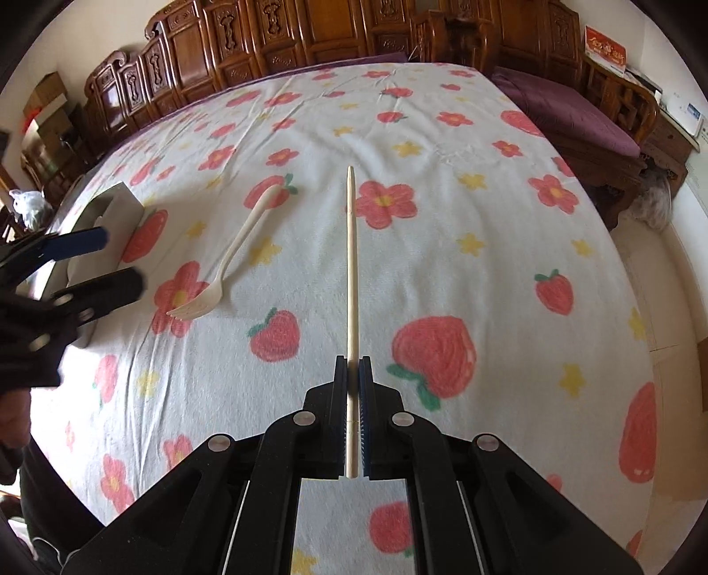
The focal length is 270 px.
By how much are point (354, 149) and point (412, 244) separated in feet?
0.449

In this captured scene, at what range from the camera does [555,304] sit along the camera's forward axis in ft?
0.484

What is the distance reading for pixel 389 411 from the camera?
8.7 centimetres

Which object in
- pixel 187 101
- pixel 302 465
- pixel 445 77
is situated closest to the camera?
pixel 302 465

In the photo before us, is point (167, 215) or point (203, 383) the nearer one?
point (203, 383)

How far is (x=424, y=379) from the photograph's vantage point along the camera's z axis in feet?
0.463

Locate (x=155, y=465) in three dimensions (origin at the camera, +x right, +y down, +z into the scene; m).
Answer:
(-0.142, 0.120, 0.129)

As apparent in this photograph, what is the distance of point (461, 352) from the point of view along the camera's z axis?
0.145m

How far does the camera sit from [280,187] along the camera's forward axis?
0.231 metres

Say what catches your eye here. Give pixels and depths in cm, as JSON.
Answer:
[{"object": "tablecloth", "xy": [465, 283], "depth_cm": 16.4}]

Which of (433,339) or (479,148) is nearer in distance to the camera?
(433,339)

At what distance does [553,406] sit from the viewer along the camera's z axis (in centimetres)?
11.9

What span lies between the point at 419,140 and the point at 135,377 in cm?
34.5

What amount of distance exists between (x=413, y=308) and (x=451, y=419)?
6.9cm

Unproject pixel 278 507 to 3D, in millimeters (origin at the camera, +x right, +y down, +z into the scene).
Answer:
(-17, 48, 47)

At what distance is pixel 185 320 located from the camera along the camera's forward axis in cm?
18.0

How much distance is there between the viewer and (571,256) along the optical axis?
161 mm

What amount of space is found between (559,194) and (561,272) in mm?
98
